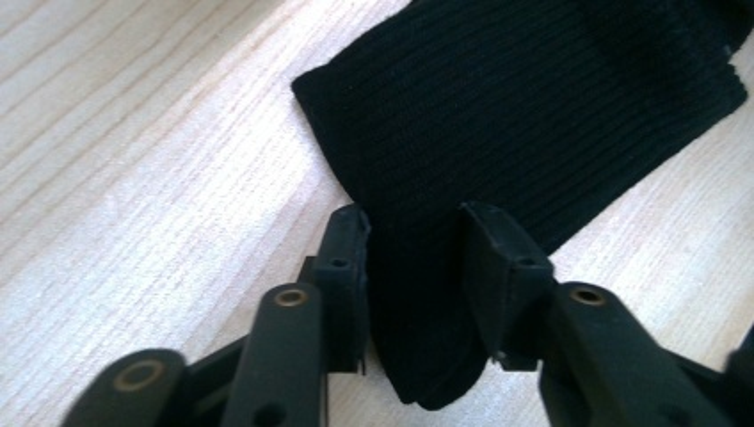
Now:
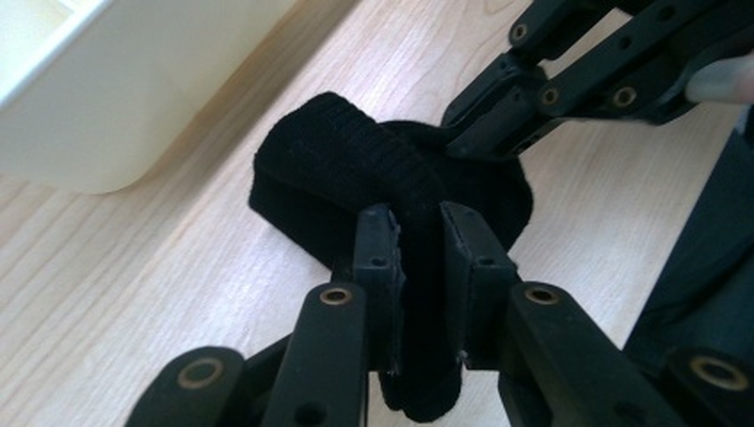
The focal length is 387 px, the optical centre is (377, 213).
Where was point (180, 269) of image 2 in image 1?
[253, 93]
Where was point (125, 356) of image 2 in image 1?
[165, 203]
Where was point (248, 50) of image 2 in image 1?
out of view
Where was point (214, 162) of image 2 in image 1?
out of view
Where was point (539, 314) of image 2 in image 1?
on the gripper
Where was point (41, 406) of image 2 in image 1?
[36, 255]
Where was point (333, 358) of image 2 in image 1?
on the gripper
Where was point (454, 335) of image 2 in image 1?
on the gripper
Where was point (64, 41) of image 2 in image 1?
out of view
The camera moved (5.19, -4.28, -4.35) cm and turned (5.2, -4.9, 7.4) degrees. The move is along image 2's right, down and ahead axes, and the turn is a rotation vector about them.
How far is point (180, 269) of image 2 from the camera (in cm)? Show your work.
In image 1: (253, 93)
Lens distortion: small
Without the rotation = (253, 93) rotated by (-5.2, 4.9, -7.4) degrees = (279, 147)
Parallax in y = 147 - 269 = -122 px
Pixels from centre = 147 - 213 = -66 px
Depth = (focal length * move down - pixels from centre * move ahead) / parallax = (387 * (-4.28) - (-66) * (-4.35)) / (-122) = (-1656.36 - 287.1) / (-122) = -1943.46 / (-122) = 15.9 cm
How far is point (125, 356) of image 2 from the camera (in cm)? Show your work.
In image 1: (165, 203)
Lens distortion: small
Without the rotation = (165, 203) rotated by (-5.2, 4.9, -7.4) degrees = (208, 262)
Parallax in y = 262 - 356 = -94 px
Pixels from centre = 262 - 213 = 49 px
Depth = (focal length * move down - pixels from centre * move ahead) / parallax = (387 * (-4.28) - 49 * (-4.35)) / (-94) = (-1656.36 - (-213.15)) / (-94) = -1443.21 / (-94) = 15.4 cm
